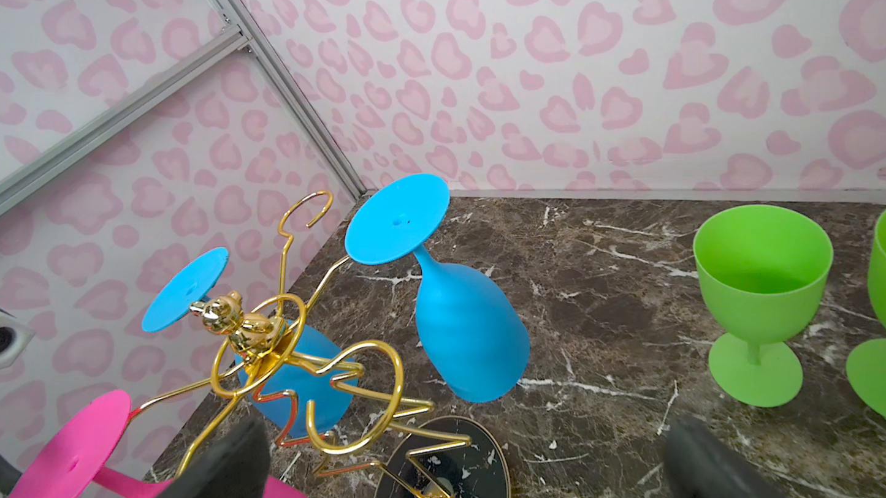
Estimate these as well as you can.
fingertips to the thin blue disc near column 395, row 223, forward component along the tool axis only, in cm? 17.3 cm
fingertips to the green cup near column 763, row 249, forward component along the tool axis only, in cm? 22.4 cm
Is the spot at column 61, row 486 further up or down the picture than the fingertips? down
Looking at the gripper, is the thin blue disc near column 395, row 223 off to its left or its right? left
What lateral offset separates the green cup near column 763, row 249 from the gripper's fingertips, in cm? right 25.1 cm
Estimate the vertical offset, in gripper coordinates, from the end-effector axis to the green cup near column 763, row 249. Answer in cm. down 9.4 cm
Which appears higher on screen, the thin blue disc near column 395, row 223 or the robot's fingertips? the thin blue disc near column 395, row 223
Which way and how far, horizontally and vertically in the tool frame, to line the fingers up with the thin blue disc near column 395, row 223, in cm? left 4.1 cm; down 4.2 cm
